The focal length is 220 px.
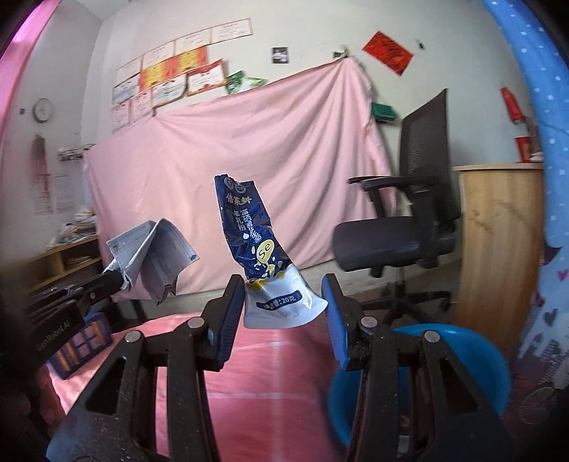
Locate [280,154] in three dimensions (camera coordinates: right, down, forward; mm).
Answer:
(-4, -389, 1124)

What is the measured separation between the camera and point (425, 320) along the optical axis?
0.66m

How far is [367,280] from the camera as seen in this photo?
49.80 inches

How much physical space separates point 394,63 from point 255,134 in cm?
111.5

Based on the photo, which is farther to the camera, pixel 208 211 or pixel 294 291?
pixel 208 211

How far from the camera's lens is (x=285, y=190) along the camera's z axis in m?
1.15

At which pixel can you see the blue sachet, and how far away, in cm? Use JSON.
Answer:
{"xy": [249, 234], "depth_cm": 15.0}

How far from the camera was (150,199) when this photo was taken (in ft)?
3.79

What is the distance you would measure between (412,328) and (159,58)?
1928 millimetres

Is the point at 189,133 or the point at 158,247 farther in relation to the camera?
the point at 189,133

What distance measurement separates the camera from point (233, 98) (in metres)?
1.09

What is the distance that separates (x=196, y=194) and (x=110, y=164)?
0.71 m

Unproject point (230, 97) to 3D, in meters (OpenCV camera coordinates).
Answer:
(-0.294, -0.755, 1.087)

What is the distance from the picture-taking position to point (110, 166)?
1090mm

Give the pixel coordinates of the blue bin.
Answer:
[473, 352]

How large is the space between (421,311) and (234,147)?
1208 millimetres

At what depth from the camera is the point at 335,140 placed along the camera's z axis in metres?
1.09

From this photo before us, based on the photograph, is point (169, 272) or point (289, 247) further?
point (289, 247)

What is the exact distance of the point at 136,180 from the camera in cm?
113.1
